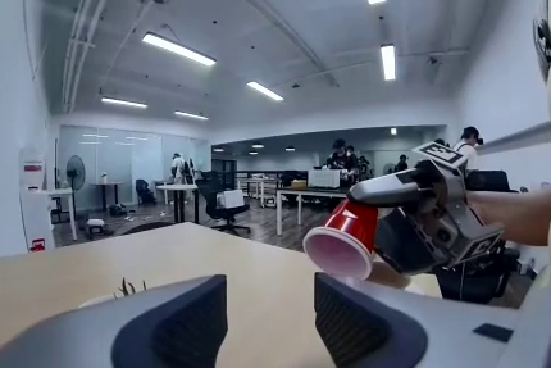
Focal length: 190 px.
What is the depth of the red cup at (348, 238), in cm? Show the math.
Physical size ≈ 6.3 cm
Opposite edges: (306, 233), (372, 241)
Size in the image = √((372 − 306)² + (241 − 233)²) = 66 px
Distance from the camera = focal length × physical size / size in the image = 190 × 6.3 / 66 = 18.1 cm
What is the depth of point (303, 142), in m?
5.612
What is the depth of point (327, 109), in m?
4.807
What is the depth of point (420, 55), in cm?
273.1
